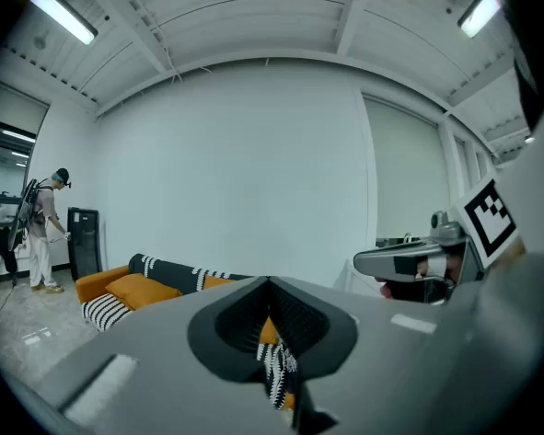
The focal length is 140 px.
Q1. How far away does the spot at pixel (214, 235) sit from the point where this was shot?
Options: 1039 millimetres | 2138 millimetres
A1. 1039 millimetres

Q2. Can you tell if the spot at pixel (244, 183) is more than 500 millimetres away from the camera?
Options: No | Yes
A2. Yes

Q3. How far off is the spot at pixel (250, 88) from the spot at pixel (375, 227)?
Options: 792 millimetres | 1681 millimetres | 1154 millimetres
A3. 1681 millimetres

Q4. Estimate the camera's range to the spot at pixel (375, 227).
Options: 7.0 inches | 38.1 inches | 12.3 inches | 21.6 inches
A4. 38.1 inches

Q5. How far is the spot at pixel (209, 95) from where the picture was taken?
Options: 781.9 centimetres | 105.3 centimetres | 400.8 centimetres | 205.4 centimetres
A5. 105.3 centimetres

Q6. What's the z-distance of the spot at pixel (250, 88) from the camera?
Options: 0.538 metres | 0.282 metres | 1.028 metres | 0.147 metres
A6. 1.028 metres

